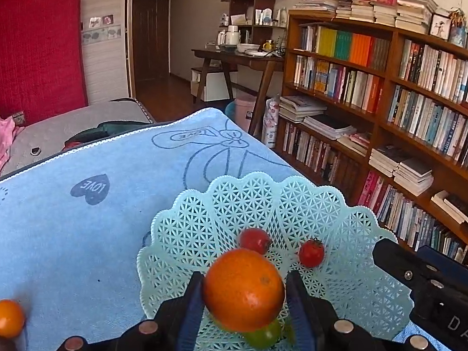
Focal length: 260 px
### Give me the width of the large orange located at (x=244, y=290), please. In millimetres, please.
My estimate is 34 mm.

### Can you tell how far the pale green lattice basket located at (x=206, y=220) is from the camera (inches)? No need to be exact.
10 in, roughly.

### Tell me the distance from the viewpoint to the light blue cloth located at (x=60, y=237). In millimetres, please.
Roughly 246 mm.

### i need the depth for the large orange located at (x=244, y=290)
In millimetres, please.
The large orange located at (x=244, y=290) sits about 97 mm away.

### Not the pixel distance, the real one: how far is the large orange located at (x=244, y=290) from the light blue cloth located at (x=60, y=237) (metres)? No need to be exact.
My estimate is 0.26 m.

